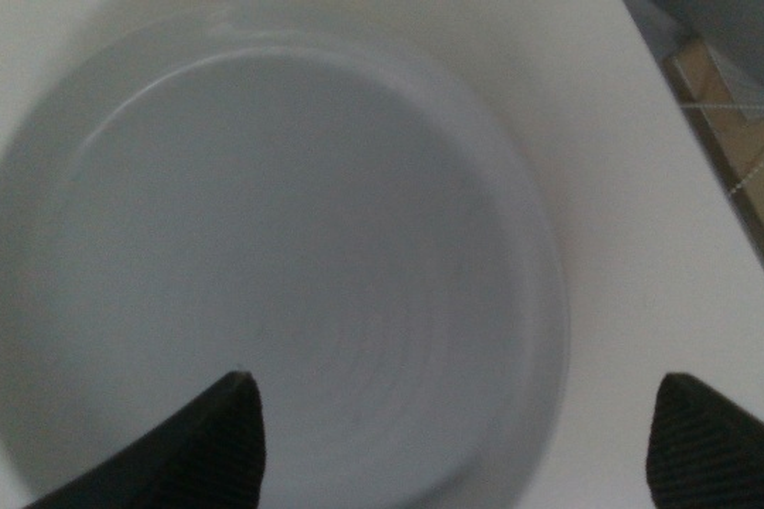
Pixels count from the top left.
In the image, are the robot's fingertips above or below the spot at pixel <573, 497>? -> above
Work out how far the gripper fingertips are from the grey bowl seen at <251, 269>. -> roughly 0.118 m
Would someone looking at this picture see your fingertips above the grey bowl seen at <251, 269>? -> no
